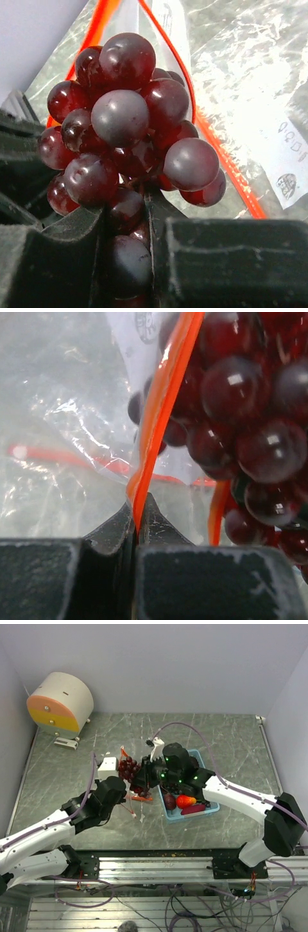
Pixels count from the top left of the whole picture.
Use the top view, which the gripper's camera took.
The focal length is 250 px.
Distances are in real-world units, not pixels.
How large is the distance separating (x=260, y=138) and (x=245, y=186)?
0.191ft

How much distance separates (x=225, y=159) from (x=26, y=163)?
240 millimetres

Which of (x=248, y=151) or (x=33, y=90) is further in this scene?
(x=33, y=90)

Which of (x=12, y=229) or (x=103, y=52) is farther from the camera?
(x=103, y=52)

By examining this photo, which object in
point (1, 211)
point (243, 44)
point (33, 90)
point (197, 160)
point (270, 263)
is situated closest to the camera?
point (270, 263)

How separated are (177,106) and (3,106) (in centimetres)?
63.7

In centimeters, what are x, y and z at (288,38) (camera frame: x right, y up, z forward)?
(16.3, 14.0, 30.9)

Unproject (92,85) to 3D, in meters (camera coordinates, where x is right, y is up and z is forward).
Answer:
(-0.026, 0.028, 0.104)

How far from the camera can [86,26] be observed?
504 mm

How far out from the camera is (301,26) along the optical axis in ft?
0.997

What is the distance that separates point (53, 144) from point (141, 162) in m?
0.039

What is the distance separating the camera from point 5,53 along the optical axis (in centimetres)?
52.6

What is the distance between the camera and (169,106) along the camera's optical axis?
3.77 inches

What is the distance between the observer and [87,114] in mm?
99

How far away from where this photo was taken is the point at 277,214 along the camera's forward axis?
282 mm

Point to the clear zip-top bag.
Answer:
[254,77]

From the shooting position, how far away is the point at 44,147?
4.41 inches

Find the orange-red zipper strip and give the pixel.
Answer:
(219, 151)

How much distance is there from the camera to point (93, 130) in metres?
0.098
